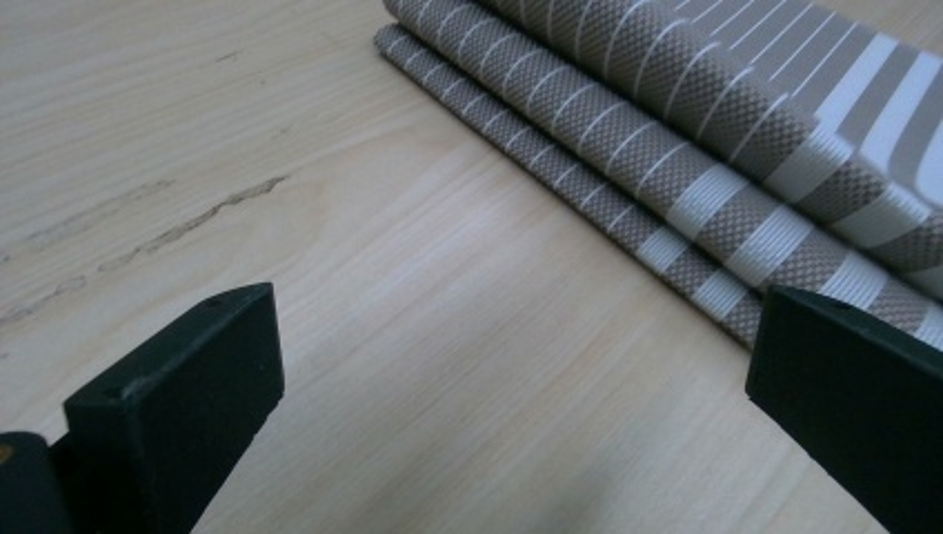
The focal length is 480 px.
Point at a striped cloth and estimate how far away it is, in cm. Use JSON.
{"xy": [768, 248], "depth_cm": 14.0}
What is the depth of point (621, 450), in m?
0.135
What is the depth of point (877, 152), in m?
0.209
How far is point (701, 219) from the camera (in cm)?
14.8
